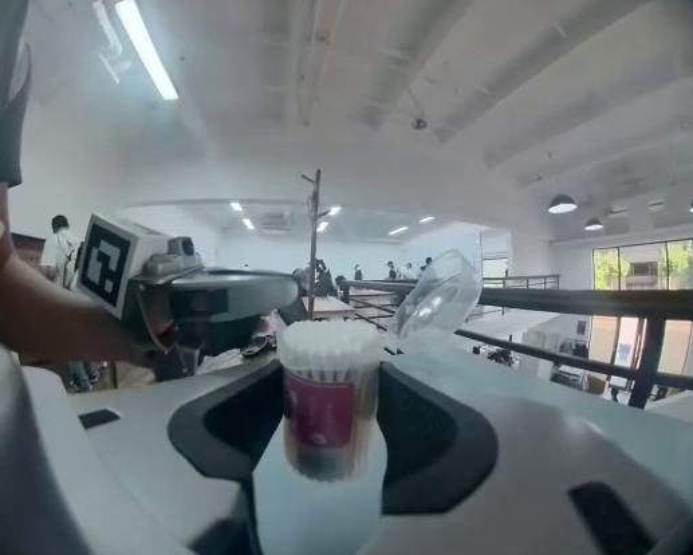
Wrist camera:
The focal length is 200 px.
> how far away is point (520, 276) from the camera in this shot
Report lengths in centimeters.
453.3cm
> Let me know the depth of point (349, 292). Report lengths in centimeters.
286.4cm
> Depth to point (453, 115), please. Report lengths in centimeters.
264.4cm
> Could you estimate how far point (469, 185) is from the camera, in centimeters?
372.0cm
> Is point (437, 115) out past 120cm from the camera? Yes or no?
yes
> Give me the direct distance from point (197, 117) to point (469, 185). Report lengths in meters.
5.235m
